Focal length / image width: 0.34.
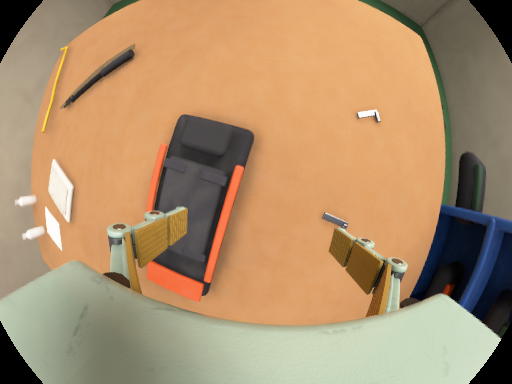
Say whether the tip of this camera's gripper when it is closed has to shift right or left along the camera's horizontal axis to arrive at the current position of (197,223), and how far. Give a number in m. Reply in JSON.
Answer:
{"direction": "left", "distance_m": 0.101}

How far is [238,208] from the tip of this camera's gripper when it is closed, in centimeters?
12.5

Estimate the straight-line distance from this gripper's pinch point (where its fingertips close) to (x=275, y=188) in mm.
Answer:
128

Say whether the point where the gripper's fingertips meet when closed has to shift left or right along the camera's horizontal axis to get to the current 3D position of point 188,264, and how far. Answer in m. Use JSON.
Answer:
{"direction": "left", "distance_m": 0.136}

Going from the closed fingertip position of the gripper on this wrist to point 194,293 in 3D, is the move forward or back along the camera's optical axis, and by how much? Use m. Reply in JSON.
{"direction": "forward", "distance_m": 0.094}

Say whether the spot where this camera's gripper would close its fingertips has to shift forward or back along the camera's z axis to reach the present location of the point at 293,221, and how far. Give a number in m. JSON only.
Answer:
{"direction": "forward", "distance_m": 0.118}

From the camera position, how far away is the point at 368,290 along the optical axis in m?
0.103

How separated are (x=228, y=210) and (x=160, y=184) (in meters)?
0.141

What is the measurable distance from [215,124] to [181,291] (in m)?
0.323

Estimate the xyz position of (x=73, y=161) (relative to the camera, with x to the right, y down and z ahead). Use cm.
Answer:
(-57.0, -9.5, 31.5)

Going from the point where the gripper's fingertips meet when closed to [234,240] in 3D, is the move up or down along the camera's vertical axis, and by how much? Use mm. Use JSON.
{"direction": "down", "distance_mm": 46}

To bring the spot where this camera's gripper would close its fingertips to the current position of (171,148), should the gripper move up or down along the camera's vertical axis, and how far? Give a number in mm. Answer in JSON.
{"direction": "up", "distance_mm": 124}

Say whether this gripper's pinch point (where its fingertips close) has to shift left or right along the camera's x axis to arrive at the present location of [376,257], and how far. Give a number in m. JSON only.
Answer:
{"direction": "right", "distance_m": 0.091}

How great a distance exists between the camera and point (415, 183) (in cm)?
29.7

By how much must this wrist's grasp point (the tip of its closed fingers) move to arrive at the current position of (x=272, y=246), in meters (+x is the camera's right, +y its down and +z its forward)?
(0.027, 0.058, 0.124)

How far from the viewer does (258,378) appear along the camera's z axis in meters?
0.014

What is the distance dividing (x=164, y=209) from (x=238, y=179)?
0.461 feet

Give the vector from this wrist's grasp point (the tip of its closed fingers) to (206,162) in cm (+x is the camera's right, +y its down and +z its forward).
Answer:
(-8.7, -9.6, 8.2)

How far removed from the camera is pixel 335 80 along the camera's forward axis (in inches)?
11.08

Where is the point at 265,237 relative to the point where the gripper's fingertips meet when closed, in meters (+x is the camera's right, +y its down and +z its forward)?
(0.013, 0.039, 0.123)
